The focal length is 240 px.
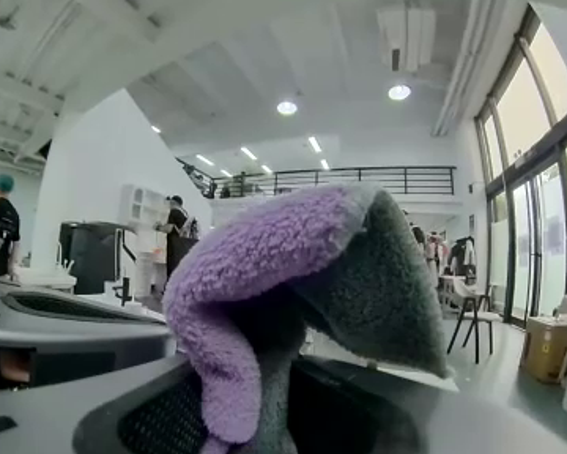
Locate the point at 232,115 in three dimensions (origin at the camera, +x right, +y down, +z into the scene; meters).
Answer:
(-1.292, -2.936, 5.838)

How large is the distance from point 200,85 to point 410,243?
600.9cm

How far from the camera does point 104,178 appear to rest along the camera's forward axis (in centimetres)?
280.7

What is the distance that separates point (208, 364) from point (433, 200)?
6.220m

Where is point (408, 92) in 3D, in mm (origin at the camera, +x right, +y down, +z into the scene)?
(2732, -2878, 4533)

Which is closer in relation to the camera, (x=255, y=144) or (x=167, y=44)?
(x=167, y=44)

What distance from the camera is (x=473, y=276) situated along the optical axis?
4024 mm

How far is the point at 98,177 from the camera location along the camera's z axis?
2678mm

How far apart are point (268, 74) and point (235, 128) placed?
1838mm

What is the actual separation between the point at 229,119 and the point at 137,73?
4.585 metres

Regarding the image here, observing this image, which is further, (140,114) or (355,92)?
(355,92)

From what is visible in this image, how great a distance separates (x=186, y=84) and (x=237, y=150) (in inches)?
91.70

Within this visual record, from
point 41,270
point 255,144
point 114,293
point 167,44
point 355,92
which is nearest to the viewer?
point 114,293

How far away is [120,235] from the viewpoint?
2.157 metres

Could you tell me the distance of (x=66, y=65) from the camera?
4.973ft

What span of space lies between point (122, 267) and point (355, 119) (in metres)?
5.767

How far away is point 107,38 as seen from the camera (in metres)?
1.356

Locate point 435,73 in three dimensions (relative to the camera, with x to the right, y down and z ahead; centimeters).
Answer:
(312.8, -308.8, 401.5)

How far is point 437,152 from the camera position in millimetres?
5261

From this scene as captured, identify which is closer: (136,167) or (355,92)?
(136,167)

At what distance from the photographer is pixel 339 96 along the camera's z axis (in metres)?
5.170

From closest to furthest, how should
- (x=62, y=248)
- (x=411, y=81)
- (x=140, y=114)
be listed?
(x=62, y=248) → (x=140, y=114) → (x=411, y=81)

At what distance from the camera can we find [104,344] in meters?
0.076
